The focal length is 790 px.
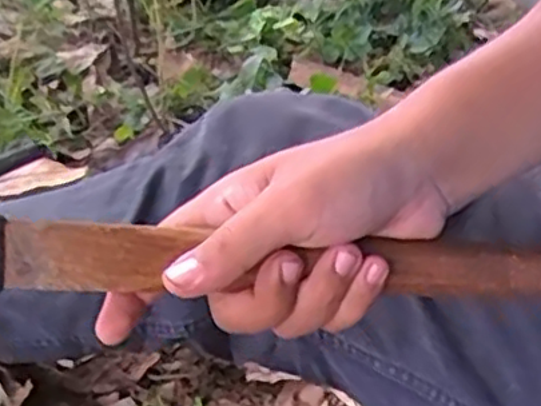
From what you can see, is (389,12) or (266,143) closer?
(266,143)

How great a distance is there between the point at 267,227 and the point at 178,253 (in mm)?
42

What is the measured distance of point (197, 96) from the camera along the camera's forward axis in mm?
1073

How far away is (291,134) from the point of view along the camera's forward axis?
0.52 metres

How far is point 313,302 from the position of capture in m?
0.34

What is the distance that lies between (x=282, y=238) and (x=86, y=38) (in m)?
1.02

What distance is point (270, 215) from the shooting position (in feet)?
1.04

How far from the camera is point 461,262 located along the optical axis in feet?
1.20

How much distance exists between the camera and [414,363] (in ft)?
1.57

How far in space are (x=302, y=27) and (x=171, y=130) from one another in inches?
12.48

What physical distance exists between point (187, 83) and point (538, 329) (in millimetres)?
740

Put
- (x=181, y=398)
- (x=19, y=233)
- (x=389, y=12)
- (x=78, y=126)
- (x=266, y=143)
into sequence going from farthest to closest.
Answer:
1. (x=389, y=12)
2. (x=78, y=126)
3. (x=181, y=398)
4. (x=266, y=143)
5. (x=19, y=233)

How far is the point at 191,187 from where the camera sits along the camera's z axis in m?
0.52

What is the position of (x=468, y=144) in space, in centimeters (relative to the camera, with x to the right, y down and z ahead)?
(9.0, -2.6, 35.5)

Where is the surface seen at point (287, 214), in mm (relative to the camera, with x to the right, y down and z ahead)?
(7, 5, 317)

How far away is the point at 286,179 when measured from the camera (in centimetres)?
32.8

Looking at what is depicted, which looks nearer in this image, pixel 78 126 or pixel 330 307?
pixel 330 307

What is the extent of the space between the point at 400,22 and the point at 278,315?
1.00m

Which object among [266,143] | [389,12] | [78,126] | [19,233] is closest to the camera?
[19,233]

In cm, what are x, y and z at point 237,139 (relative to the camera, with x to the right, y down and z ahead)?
(-2.2, -4.3, 52.8)

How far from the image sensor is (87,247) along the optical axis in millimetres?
323

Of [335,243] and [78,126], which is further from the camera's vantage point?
[78,126]

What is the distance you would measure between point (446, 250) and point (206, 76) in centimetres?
83.5
